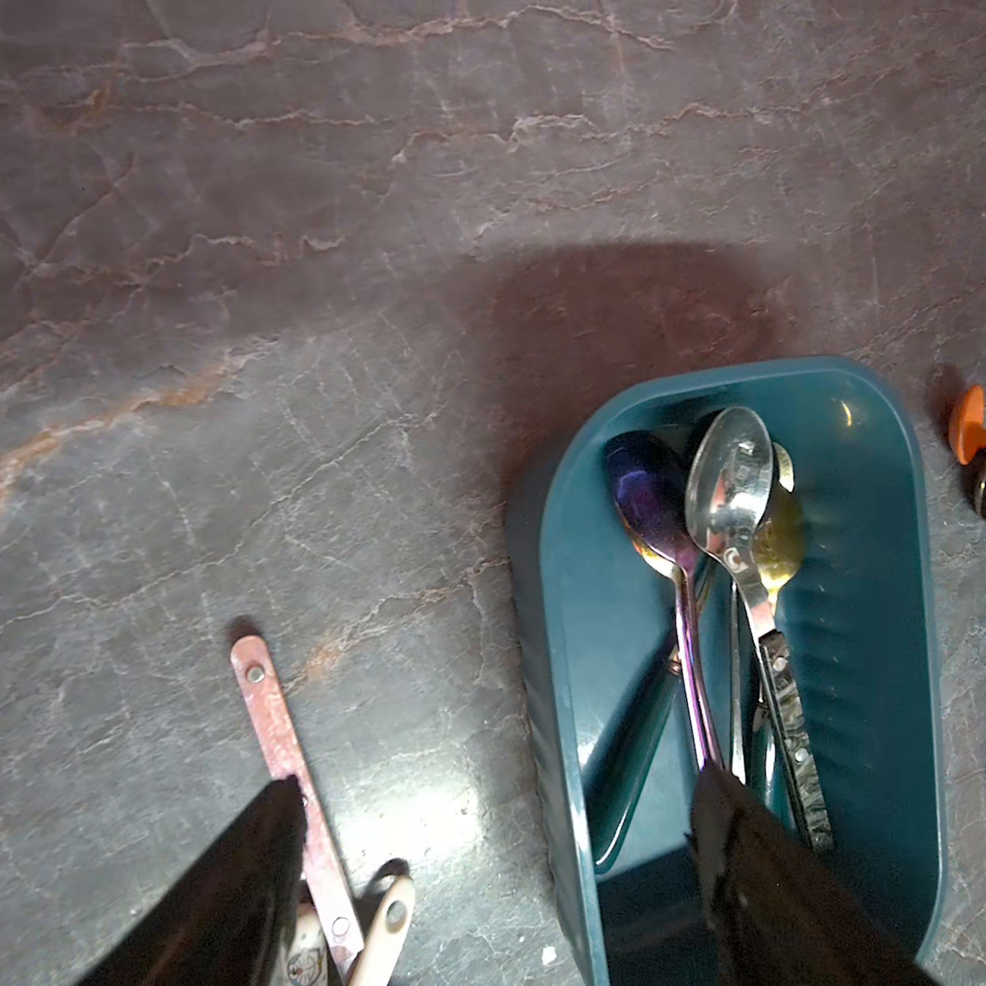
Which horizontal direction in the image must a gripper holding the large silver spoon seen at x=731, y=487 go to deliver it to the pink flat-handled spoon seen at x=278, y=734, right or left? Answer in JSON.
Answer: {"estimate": "left"}
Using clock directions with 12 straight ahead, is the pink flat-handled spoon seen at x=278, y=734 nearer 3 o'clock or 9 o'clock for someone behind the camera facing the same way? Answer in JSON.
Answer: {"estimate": "9 o'clock"}
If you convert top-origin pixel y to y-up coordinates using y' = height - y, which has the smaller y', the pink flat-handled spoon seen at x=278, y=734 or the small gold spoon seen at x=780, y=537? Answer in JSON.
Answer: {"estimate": "the pink flat-handled spoon"}
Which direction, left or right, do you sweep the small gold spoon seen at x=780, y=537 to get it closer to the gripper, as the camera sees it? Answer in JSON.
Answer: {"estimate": "left"}
